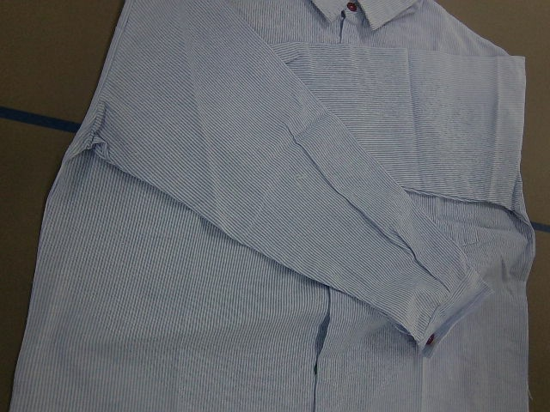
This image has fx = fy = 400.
**how far apart the point at (302, 254) and the point at (383, 215)
Answer in centimetres.**
10.4 cm.

**Is distance camera to the point at (345, 51) smaller than 30 cm?**
No.

**Checking: how far is the point at (323, 103) from the point at (345, 51), in centimetres?**
7.4 cm.

**Which is further off, the point at (323, 103) or the point at (27, 346)?**
The point at (323, 103).

